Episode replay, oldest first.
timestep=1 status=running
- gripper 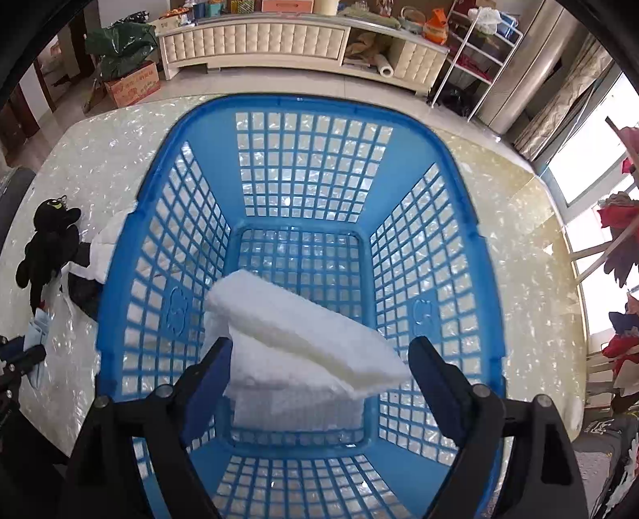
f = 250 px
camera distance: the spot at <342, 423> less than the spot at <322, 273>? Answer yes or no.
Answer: yes
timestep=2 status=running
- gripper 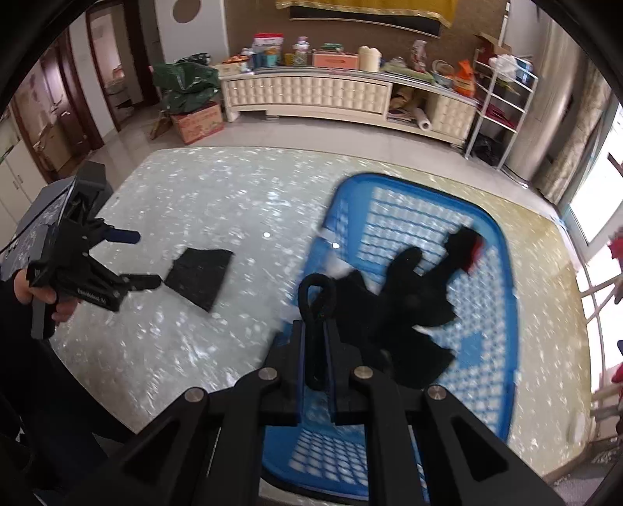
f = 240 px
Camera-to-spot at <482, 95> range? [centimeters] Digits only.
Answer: 93.3
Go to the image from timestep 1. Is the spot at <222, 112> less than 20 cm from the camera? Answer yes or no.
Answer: yes
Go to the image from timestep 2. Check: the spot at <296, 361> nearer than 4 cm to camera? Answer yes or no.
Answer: no
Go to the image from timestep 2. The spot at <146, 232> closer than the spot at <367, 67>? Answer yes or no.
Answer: yes
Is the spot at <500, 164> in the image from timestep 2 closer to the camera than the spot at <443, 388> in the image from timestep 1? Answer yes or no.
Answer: no
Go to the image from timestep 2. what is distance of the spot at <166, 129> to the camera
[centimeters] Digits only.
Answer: 154.7
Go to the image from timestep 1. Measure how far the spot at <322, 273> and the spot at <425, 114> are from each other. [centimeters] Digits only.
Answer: 143.0
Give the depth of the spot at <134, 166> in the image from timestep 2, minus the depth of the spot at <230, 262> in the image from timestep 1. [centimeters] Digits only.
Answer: 108.6
